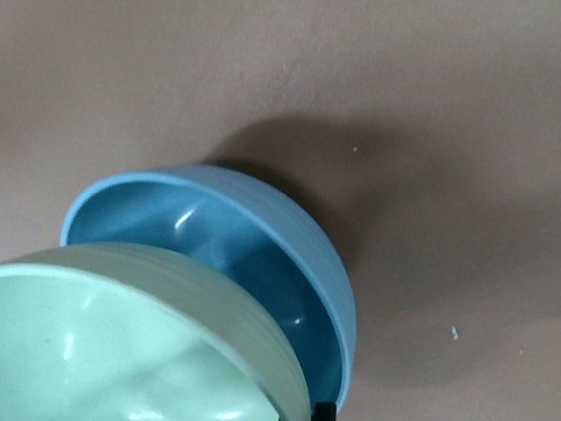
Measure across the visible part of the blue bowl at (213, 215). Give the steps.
True span ~ 12.3 cm
Opposite edges: (108, 178), (354, 334)
Span in the image = sqrt((354 - 108)**2 + (334 - 178)**2) = 291 px
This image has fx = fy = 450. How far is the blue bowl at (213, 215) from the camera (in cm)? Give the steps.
Depth = focal length * true span / span in the image = 450 * 12.3 / 291 = 19.0 cm
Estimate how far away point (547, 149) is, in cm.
16.0
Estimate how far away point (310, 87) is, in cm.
17.9
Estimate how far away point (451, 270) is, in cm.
19.9
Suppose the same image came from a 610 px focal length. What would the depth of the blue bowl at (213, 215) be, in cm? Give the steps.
Depth = focal length * true span / span in the image = 610 * 12.3 / 291 = 25.8 cm
